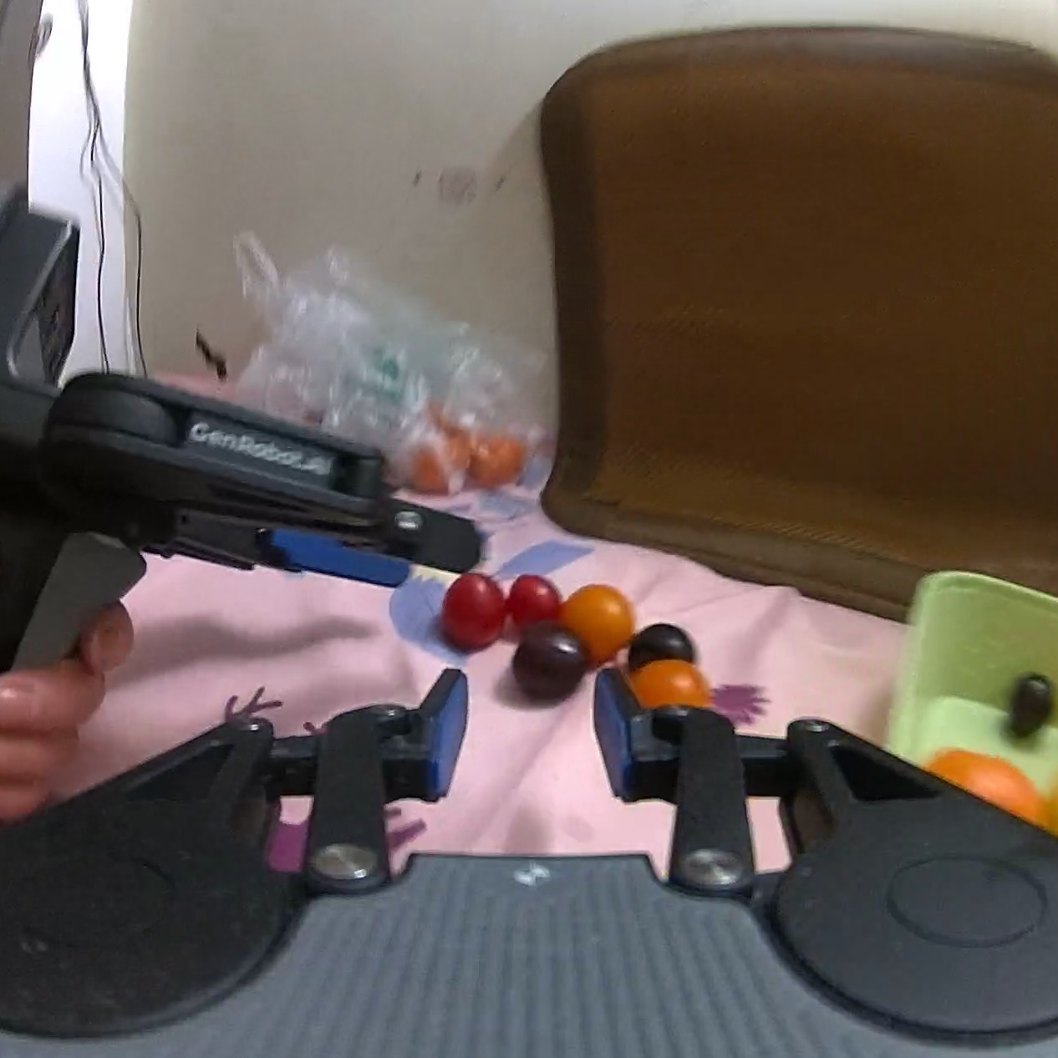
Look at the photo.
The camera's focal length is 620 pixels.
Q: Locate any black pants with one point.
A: no black pants visible
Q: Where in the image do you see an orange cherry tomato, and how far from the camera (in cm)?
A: 598,617, 24.2cm
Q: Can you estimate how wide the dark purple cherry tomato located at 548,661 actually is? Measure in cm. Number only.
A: 2.8
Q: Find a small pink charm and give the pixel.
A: no small pink charm in this image
